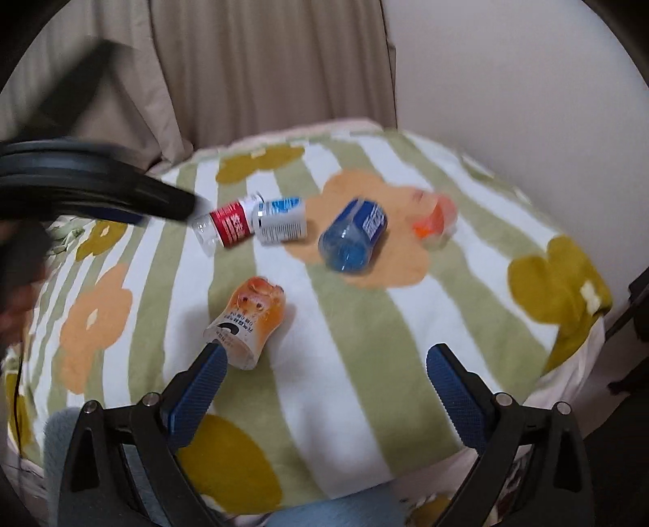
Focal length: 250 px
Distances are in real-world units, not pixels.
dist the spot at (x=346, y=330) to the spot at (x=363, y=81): 106.8 cm
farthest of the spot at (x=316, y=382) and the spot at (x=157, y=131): the spot at (x=157, y=131)
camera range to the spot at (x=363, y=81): 82.5 cm
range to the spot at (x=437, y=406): 18.3 cm
